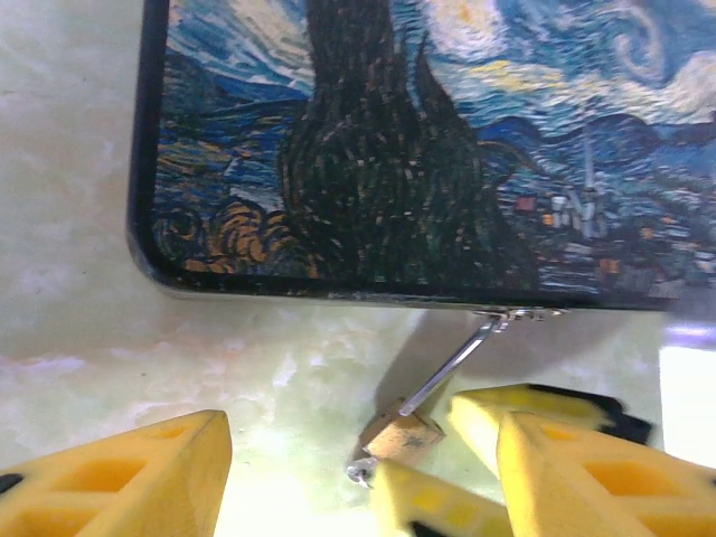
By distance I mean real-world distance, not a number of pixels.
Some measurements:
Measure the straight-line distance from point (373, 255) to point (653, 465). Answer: 7.2 cm.
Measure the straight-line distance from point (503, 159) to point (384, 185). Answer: 4.3 cm.
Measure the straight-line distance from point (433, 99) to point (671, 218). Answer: 10.6 cm.
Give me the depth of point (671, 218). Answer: 16.3 cm.
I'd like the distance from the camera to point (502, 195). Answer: 13.3 cm.
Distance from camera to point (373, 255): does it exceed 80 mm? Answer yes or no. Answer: Yes.
